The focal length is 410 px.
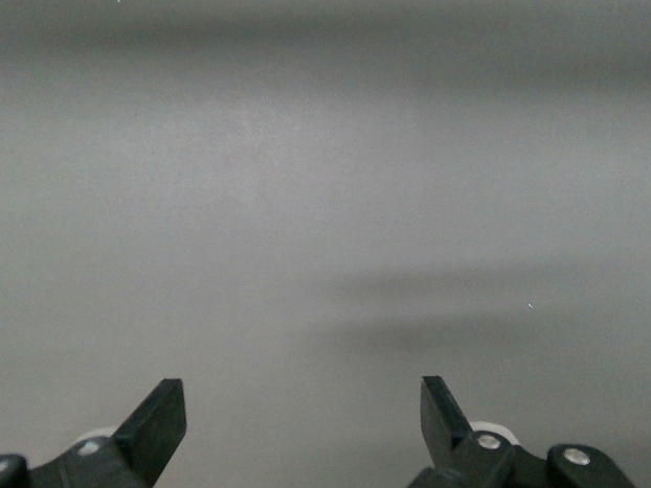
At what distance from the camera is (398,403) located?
1.746 ft

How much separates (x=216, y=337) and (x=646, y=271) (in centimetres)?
55.9

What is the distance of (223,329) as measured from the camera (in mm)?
524

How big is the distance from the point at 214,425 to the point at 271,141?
1.251ft

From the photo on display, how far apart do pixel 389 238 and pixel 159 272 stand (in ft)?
0.967

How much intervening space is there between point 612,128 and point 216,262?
1.695 ft

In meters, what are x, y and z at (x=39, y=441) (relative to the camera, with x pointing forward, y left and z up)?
(0.545, 0.388, -0.268)

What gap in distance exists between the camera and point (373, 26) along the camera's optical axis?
1.575 feet

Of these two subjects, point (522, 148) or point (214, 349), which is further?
point (214, 349)

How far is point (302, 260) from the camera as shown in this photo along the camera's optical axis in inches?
20.16

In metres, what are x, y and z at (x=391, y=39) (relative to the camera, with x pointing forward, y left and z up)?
(0.481, -0.079, 0.243)

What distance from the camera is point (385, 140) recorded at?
1.622 ft

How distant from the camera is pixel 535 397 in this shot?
0.528 m

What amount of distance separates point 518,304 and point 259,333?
0.336 meters

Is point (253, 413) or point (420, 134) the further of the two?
point (253, 413)

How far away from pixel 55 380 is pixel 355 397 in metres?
0.398

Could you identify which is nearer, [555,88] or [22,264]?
[555,88]

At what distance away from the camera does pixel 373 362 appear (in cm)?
52.6

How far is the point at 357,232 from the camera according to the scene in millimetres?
507

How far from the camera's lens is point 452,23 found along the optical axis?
47.8 cm

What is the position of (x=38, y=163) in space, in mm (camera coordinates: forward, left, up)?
(502, 355, 100)
